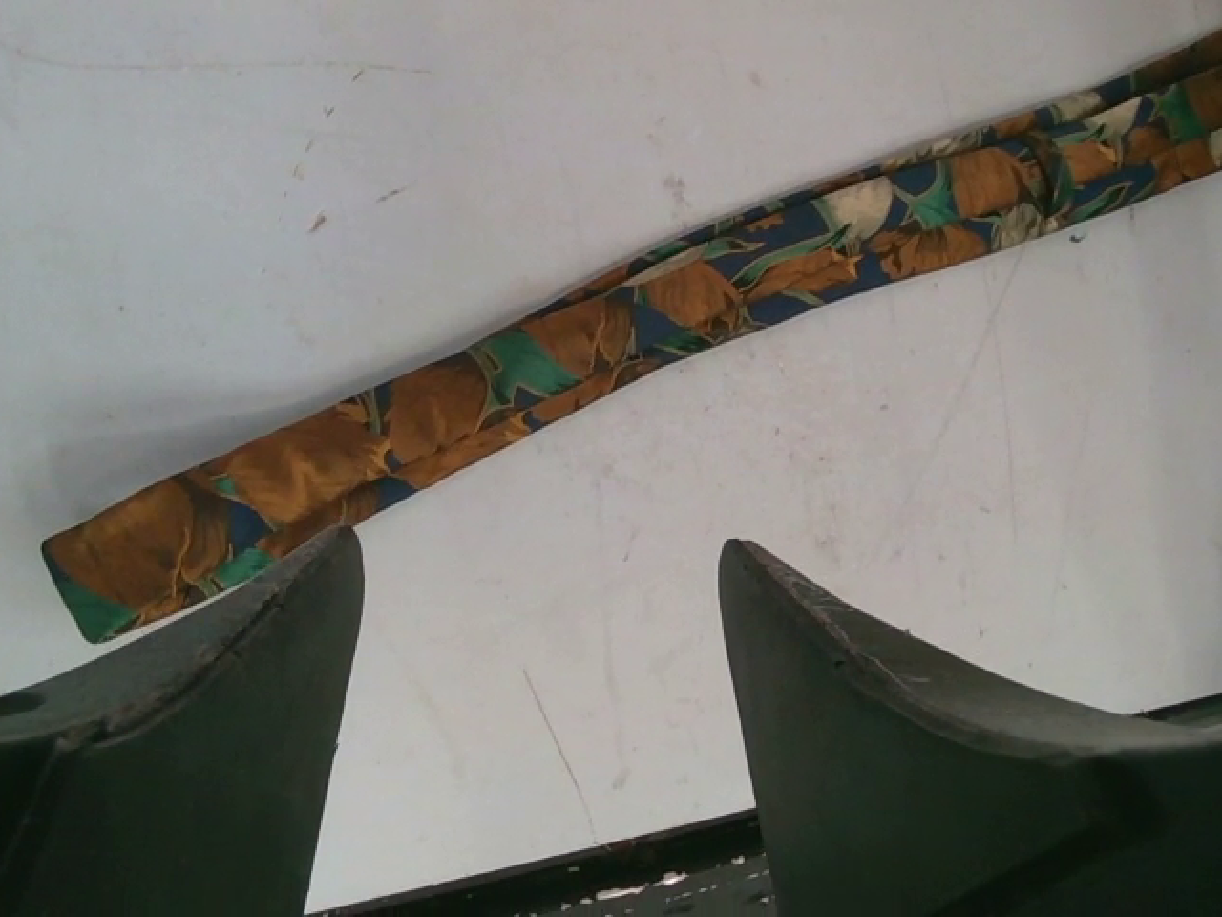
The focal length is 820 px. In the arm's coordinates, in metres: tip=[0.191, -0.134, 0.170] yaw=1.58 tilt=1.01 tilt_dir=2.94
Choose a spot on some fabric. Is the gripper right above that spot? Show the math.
Fabric: at (997, 186)
Going straight down, the gripper lands at: (393, 547)
Error right in the image: about 0.283 m
Error up in the image: about 0.170 m
Image right, in the arm's axes = (cos(yaw), sin(yaw)) = (cos(1.58), sin(1.58)) = (-0.009, 1.000)
Image up, in the arm's axes = (-sin(yaw), cos(yaw)) = (-1.000, -0.009)
Move = error right * image right + error up * image up = 0.283 * (-0.009, 1.000) + 0.170 * (-1.000, -0.009) = (-0.173, 0.281) m
Target = tip + move = (0.191, -0.134) + (-0.173, 0.281) = (0.018, 0.147) m
Length of the move = sqrt((-0.173)^2 + 0.281^2) = 0.330 m
Lined up (within 0.02 m)? 0.330 >= 0.02, so no
